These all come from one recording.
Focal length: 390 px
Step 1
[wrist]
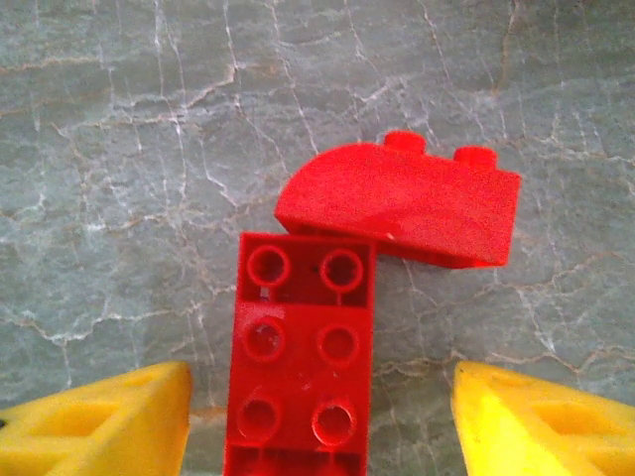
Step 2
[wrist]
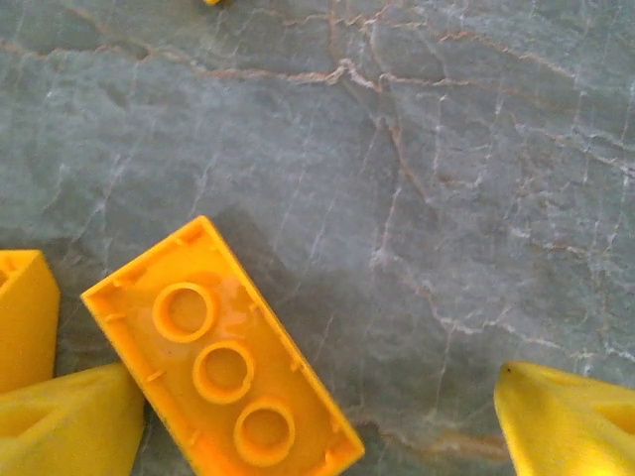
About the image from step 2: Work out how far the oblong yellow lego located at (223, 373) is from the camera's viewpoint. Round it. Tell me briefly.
Roughly 9 centimeters.
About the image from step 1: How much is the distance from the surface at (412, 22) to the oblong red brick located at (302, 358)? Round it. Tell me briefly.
10 centimeters
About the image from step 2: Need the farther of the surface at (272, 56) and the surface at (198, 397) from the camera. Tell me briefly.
I think the surface at (272, 56).
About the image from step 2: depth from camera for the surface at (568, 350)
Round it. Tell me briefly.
The camera is 10 centimeters from the surface at (568, 350).
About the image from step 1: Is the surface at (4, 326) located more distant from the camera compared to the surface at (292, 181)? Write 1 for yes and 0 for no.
1
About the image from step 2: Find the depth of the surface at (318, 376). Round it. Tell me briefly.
10 centimeters, roughly.
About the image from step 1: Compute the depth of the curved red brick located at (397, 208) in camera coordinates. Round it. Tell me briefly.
Roughly 8 centimeters.
